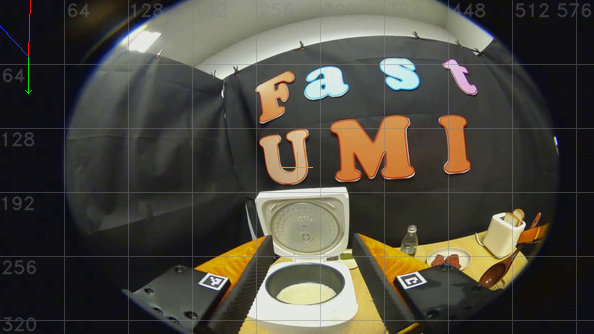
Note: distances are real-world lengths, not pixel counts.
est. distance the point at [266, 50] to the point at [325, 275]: 155 centimetres
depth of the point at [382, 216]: 65 centimetres
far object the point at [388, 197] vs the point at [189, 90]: the point at [189, 90]
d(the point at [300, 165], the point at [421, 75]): 82 centimetres
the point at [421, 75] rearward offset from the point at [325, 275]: 11 centimetres
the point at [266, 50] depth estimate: 98 centimetres
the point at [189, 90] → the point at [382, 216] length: 138 centimetres
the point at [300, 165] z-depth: 86 centimetres
